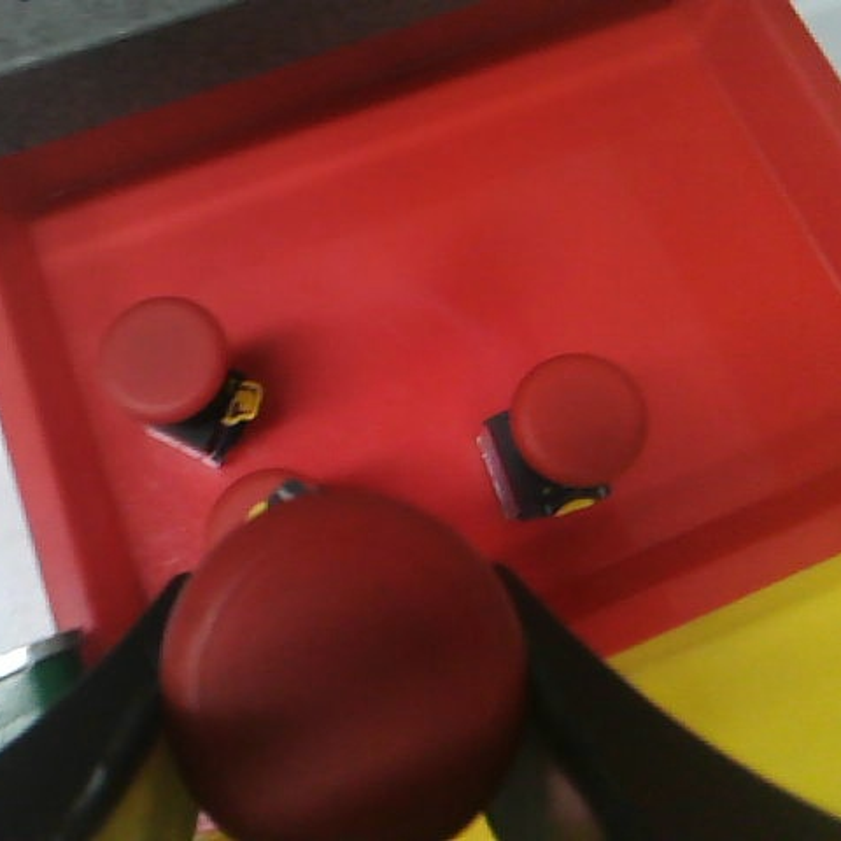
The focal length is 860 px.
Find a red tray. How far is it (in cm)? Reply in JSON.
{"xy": [657, 191], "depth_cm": 34.3}
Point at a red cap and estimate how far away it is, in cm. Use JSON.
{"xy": [579, 412], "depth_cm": 23.8}
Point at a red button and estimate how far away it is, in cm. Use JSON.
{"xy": [346, 656], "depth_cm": 8.2}
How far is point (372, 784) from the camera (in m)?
0.079
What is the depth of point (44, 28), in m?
0.261
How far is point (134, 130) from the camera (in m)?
0.306
